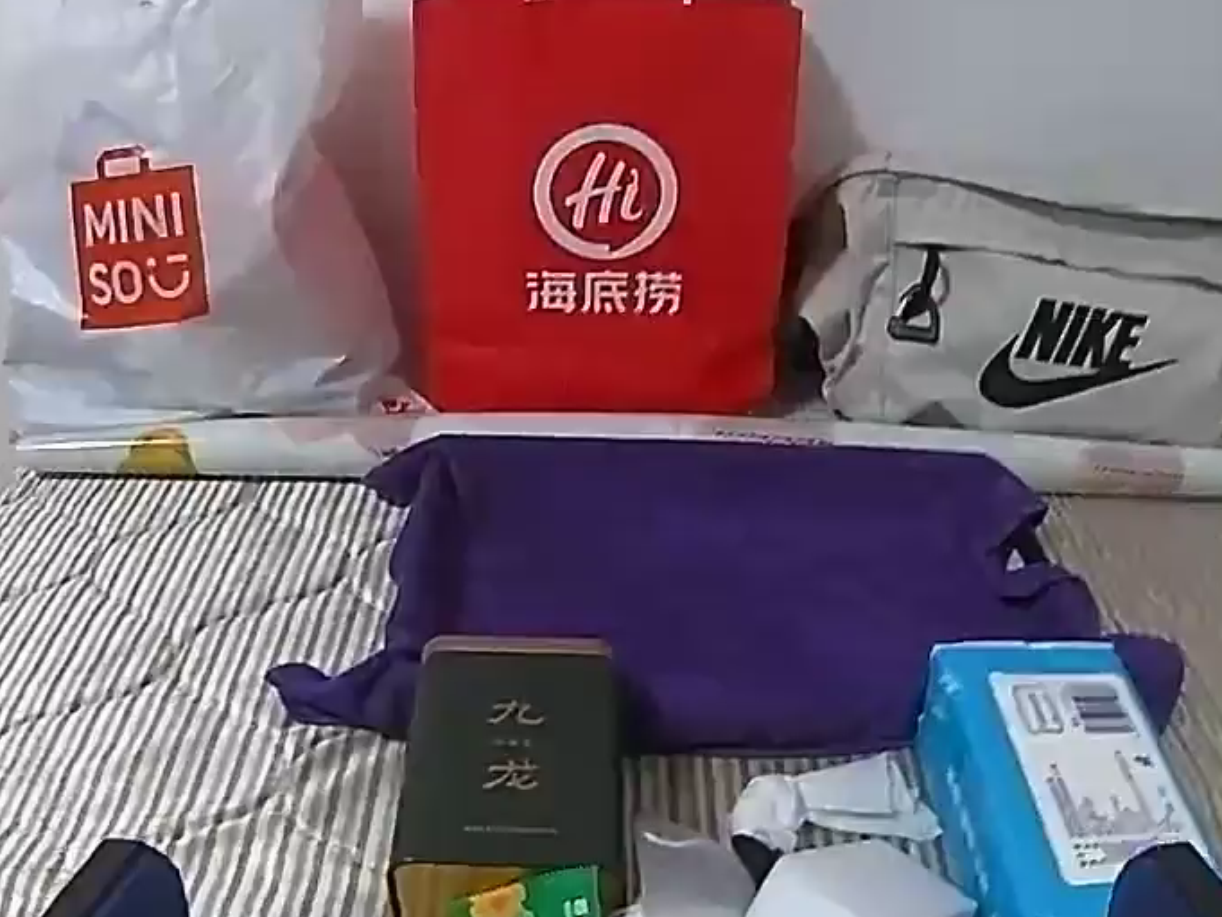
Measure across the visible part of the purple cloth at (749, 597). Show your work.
True size ~ 34.7 cm
Endpoints: (395, 590), (1095, 605)
Size in pixels = sqrt((1095 - 395)**2 + (605 - 590)**2) = 700 px
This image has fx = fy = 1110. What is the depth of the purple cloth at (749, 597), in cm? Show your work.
Depth = focal length * true size / size in pixels = 1110 * 34.7 / 700 = 55.0 cm
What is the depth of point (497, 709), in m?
0.41
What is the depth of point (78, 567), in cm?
56.1
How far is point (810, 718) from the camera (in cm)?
47.1
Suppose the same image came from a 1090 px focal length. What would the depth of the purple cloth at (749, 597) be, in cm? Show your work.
Depth = focal length * true size / size in pixels = 1090 * 34.7 / 700 = 54.0 cm
